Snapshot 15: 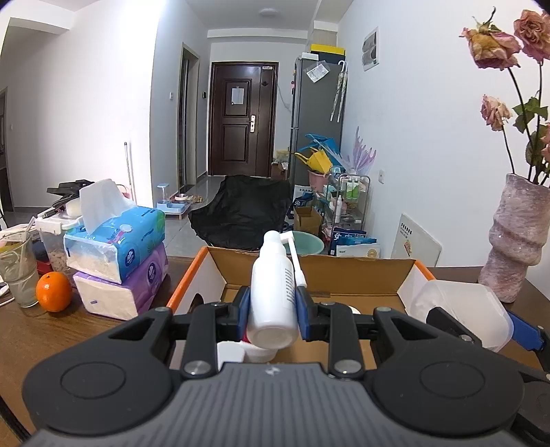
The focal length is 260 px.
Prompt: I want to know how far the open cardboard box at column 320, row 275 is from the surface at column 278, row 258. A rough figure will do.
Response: Looks like 0.2 meters.

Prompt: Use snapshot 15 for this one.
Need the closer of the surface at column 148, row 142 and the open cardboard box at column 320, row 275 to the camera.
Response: the open cardboard box at column 320, row 275

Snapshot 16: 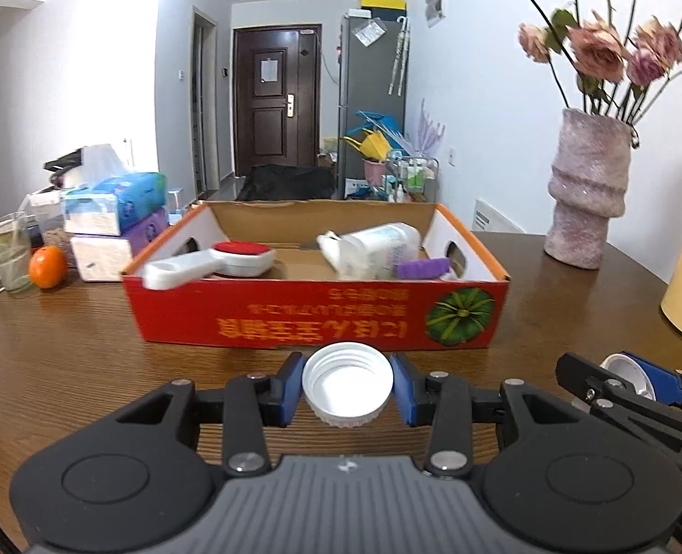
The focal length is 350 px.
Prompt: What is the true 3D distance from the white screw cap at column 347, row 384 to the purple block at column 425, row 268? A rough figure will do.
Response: Approximately 0.2 meters.

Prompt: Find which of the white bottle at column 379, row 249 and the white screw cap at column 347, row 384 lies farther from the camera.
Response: The white bottle is farther.

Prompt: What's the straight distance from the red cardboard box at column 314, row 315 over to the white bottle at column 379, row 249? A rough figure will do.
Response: The distance is about 0.1 meters.

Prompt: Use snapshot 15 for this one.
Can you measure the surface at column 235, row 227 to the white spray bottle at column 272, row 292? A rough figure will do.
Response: 1.4 meters or so.

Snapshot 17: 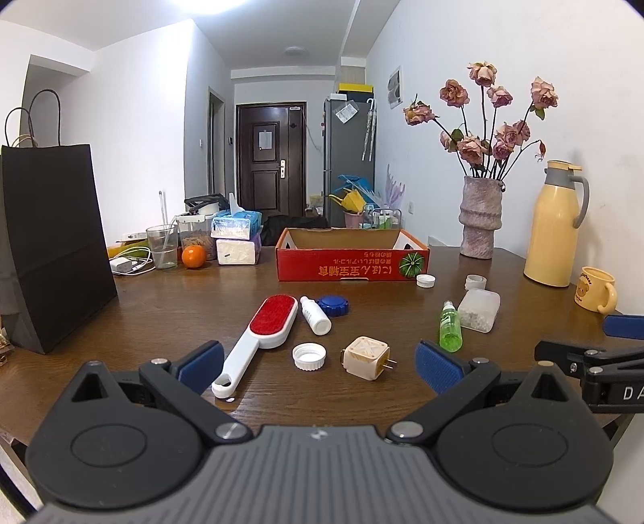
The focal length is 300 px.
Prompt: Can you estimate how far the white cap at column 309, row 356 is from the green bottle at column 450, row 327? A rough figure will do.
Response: approx 0.2 meters

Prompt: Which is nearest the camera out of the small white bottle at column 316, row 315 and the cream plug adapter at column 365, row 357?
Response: Looks like the cream plug adapter.

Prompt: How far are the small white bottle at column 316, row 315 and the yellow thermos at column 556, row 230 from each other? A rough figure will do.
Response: It's about 0.6 meters.

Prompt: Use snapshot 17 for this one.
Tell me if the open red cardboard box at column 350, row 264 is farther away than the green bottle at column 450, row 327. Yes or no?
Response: Yes.

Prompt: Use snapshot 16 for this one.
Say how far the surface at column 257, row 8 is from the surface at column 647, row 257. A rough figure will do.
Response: roughly 4.8 meters

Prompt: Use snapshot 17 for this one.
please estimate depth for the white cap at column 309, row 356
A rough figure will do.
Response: That's 0.4 meters.

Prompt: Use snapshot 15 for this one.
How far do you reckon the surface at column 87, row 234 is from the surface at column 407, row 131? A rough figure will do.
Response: roughly 1.5 meters

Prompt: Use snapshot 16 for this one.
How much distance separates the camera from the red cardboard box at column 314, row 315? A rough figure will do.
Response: About 0.3 meters from the camera.

